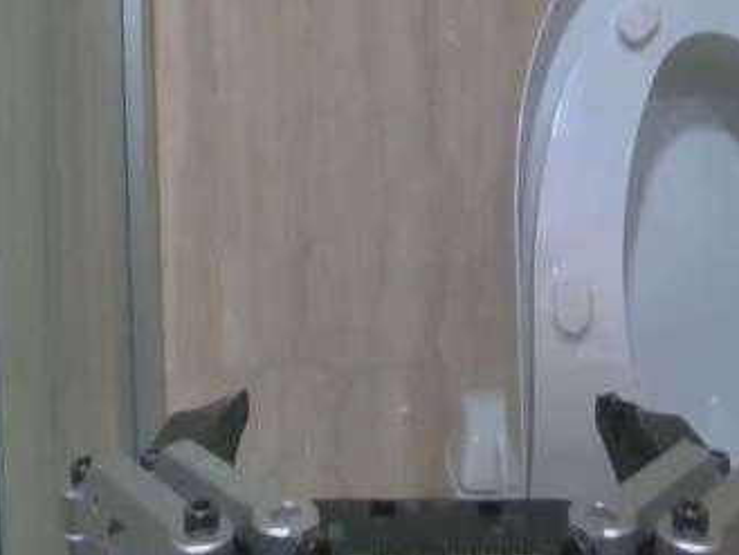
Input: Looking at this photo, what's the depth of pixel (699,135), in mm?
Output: Approximately 696 millimetres.
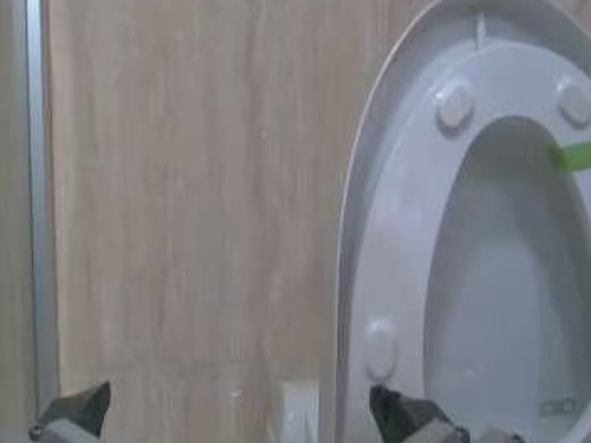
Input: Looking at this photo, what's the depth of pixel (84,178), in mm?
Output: Approximately 922 millimetres.
